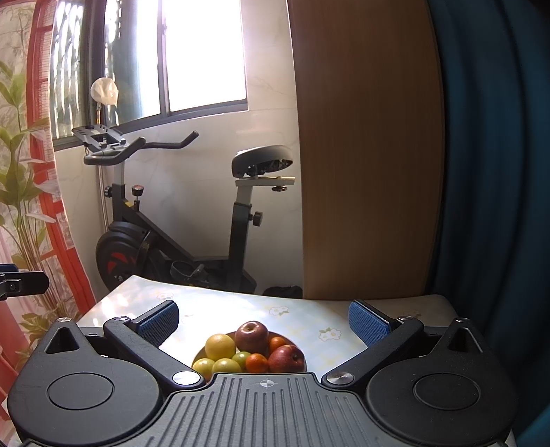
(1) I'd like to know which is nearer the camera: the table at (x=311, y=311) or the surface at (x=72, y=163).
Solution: The table at (x=311, y=311)
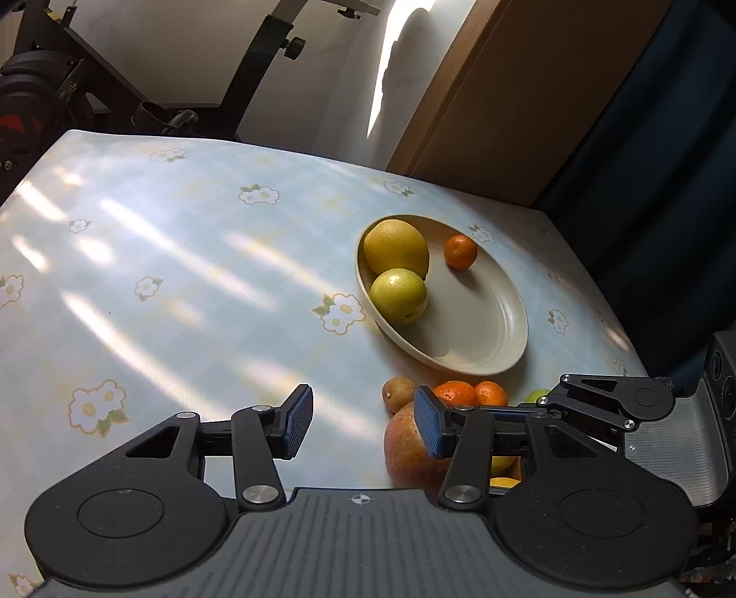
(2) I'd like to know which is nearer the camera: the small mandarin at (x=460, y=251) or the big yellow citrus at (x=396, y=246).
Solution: The big yellow citrus
